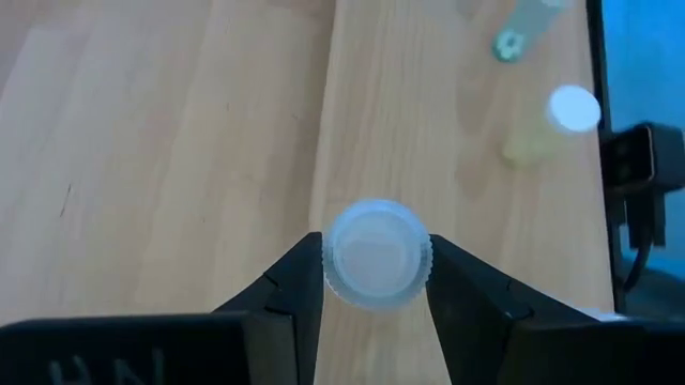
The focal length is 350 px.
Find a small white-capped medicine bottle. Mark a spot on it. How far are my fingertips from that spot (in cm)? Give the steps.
Where the fingertips would meet: pixel (377, 256), depth ≈ 11.0 cm
Small white-capped medicine bottle: pixel (377, 255), depth ≈ 9.9 cm
Ahead = object depth - fingertip depth = 9.9 - 11.0 = -1.1 cm
Right of the fingertips ≈ -0.1 cm
Down from the fingertips ≈ -0.2 cm
Distance = √(ahead² + right² + down²) = √((-1.1)² + (-0.1)² + (-0.2)²) = 1.1 cm
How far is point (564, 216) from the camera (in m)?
0.228
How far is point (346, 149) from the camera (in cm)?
23.2
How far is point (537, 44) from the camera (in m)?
0.261
